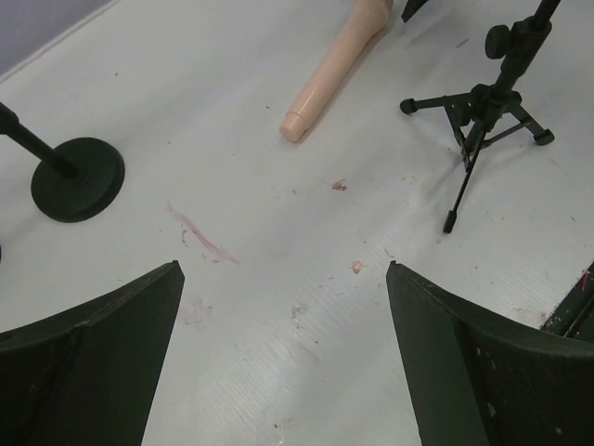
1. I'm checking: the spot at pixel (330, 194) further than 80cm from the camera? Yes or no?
No
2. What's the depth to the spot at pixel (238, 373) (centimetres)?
The depth is 33.9cm.
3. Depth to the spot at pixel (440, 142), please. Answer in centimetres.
About 40.8cm from the camera.
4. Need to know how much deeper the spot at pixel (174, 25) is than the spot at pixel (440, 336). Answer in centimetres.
The gap is 43.0cm.
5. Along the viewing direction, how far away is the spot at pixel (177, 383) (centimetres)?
It's about 34.1cm away.
